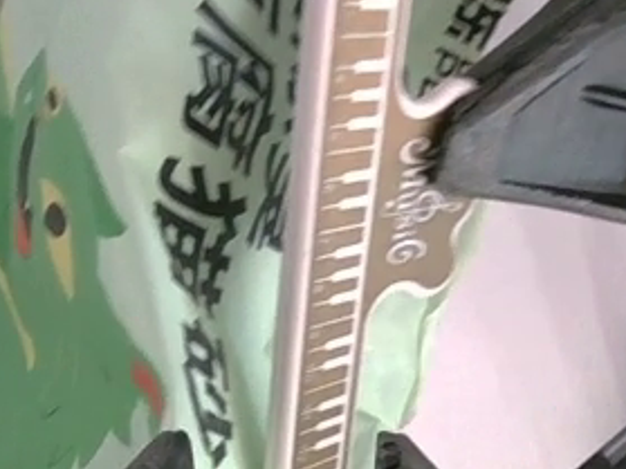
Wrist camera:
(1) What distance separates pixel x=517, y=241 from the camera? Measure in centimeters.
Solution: 51.3
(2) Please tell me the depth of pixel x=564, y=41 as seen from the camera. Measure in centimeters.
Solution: 19.3
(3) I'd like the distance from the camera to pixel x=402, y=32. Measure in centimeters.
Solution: 17.1
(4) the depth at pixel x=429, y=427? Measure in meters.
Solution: 0.449
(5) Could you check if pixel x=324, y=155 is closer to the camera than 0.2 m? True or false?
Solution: True
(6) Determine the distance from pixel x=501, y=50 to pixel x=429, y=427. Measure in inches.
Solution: 11.1
